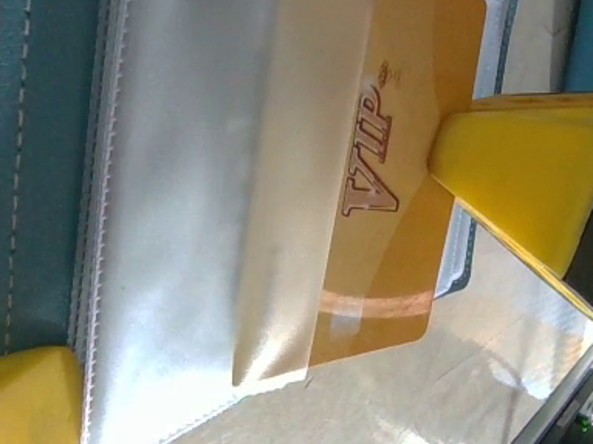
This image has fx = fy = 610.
### If the photo were rotated a quarter turn counterclockwise, would the teal card holder near x=39, y=84 end up nearer the bottom or top?
bottom

### To push the teal card holder near x=39, y=84 off the farther of the photo's left and right edges, which side of it do I poke, left or right?
left

